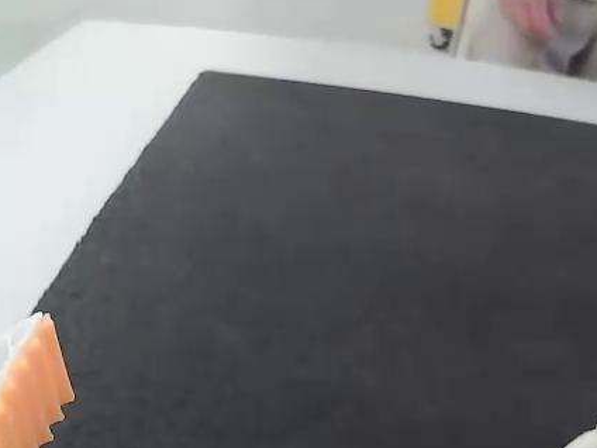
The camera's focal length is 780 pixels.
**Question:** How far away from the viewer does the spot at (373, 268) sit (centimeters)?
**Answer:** 53.9

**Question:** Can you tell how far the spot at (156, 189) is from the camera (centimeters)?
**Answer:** 61.7

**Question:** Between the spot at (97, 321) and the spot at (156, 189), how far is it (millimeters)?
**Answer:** 186

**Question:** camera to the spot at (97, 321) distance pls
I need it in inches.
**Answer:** 17.8

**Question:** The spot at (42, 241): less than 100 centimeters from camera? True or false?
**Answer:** True.

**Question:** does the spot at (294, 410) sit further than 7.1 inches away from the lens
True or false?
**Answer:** True.

